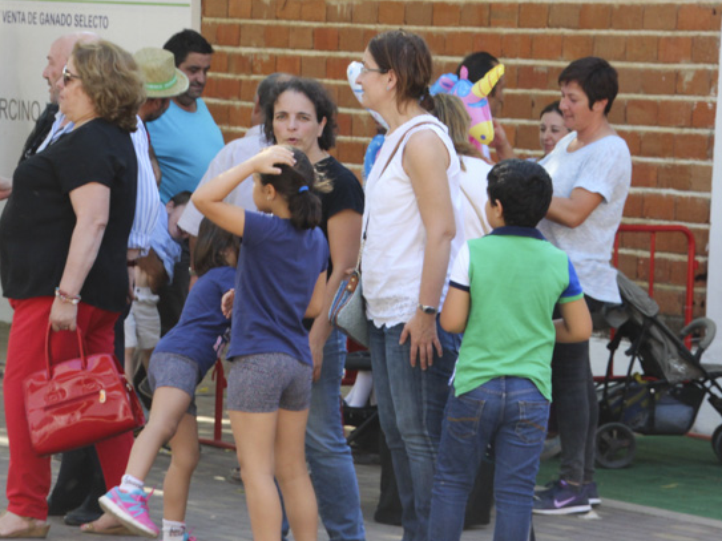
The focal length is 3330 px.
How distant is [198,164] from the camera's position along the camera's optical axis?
1670cm

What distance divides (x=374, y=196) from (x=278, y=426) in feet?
2.89

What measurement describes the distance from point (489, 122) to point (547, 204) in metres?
3.62

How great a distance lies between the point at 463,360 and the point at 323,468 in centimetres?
134

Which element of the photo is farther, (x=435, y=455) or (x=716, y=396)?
(x=716, y=396)

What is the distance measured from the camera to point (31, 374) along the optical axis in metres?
13.3

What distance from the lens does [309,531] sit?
11.8 m

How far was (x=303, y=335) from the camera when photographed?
1176 cm

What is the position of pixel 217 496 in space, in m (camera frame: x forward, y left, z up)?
(15.50, 0.67, -1.05)

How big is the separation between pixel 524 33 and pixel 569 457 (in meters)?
6.31

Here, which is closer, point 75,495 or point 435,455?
point 435,455

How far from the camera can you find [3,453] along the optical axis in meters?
17.2

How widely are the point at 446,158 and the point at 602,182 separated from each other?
4217 millimetres

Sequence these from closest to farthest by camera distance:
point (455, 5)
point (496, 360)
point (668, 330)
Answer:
point (496, 360) → point (668, 330) → point (455, 5)

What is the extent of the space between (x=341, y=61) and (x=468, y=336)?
38.4 ft

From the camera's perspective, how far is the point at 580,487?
49.8 ft

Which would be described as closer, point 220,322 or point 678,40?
point 220,322

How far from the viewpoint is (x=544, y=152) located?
2016 cm

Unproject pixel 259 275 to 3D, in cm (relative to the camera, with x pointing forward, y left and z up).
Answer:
(1154, 35, -2)

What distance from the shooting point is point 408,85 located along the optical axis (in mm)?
11788

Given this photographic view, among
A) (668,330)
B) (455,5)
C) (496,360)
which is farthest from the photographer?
(455,5)

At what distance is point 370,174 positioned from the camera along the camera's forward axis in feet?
39.3

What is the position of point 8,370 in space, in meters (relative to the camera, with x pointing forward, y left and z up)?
(13.48, 1.43, -0.40)
